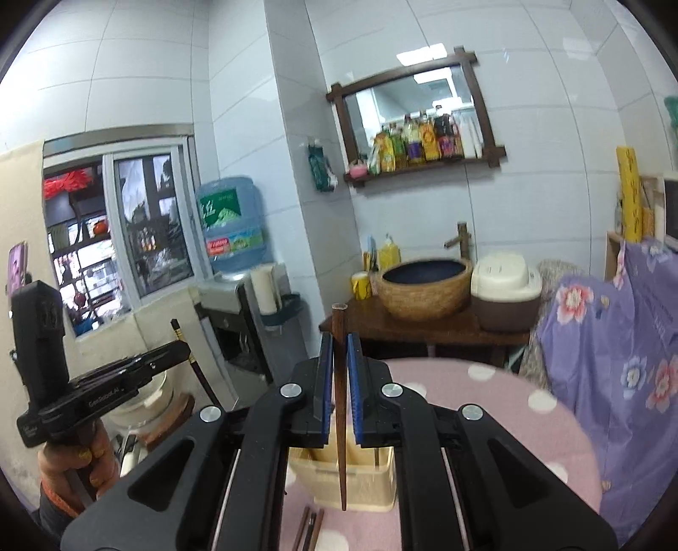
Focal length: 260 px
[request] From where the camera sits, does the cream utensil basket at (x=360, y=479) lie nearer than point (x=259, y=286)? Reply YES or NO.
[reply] YES
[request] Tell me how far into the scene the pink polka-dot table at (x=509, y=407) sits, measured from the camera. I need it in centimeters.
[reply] 40.6
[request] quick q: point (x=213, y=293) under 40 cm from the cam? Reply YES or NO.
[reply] NO
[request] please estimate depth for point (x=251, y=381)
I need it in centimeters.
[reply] 107.7
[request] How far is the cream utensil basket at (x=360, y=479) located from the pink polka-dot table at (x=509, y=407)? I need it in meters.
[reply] 0.364
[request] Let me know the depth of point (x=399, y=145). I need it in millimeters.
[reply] 1027
